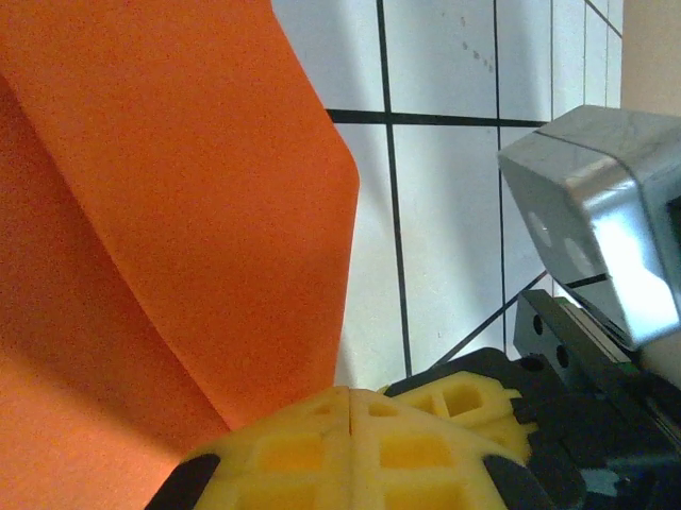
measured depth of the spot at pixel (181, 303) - 8.8 cm
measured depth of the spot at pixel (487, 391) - 10.9 cm
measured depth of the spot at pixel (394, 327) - 15.2 cm
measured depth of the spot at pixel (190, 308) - 9.0 cm
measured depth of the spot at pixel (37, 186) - 6.8 cm
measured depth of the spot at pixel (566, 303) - 13.8 cm
